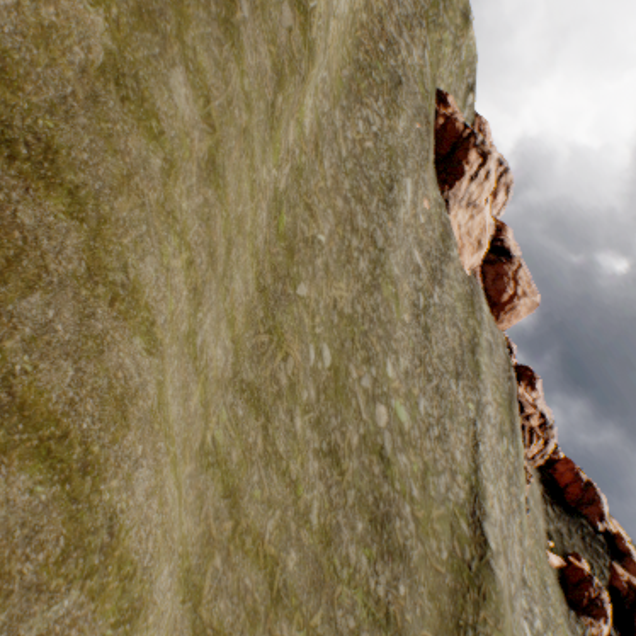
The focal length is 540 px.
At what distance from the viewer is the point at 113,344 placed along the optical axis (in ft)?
31.9

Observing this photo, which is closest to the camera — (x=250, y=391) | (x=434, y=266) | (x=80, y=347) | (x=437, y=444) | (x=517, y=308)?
(x=80, y=347)

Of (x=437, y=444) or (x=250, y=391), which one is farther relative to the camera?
(x=437, y=444)

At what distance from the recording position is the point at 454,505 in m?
34.0

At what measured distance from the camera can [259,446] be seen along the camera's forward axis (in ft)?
61.1

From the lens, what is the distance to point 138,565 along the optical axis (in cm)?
999

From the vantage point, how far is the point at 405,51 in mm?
45600

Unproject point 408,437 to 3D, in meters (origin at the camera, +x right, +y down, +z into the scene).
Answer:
(4.93, 6.63, 31.37)

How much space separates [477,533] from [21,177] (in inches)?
1314

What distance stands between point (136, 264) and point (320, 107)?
19219mm

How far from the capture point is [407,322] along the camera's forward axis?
35.7m

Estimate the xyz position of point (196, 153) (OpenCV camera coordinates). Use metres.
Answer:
(-3.26, -4.38, 14.03)

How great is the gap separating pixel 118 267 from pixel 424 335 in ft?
98.9

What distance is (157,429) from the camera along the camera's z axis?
10684mm

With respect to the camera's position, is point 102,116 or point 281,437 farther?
point 281,437

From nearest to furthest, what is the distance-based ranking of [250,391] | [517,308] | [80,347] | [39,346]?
1. [39,346]
2. [80,347]
3. [250,391]
4. [517,308]

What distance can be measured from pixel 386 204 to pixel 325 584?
2239 centimetres

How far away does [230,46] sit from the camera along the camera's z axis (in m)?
16.2

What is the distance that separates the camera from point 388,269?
1327 inches

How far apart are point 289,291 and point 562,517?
5617 cm

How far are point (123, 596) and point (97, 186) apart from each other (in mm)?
7564

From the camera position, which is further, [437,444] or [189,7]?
[437,444]

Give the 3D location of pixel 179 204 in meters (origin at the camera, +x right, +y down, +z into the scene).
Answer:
(-3.43, -2.79, 12.97)
